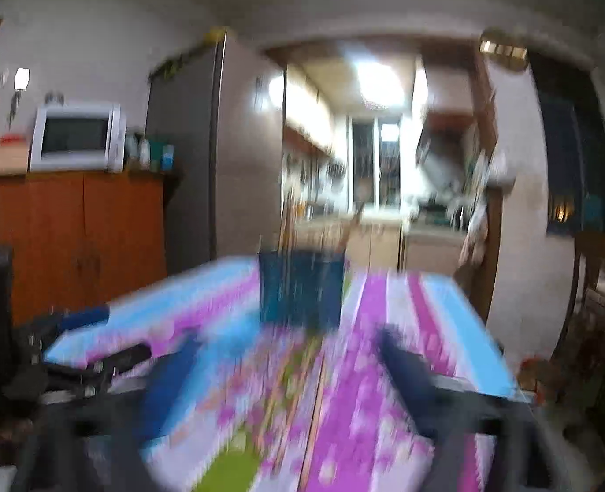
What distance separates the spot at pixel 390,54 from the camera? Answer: 149.9 cm
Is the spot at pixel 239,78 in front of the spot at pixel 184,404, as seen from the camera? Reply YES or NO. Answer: NO
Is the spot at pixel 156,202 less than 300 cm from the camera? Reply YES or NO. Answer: YES
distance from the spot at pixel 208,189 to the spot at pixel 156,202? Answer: 25.1 cm
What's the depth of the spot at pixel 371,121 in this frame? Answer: 352.6 cm
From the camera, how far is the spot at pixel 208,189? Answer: 109.6 cm
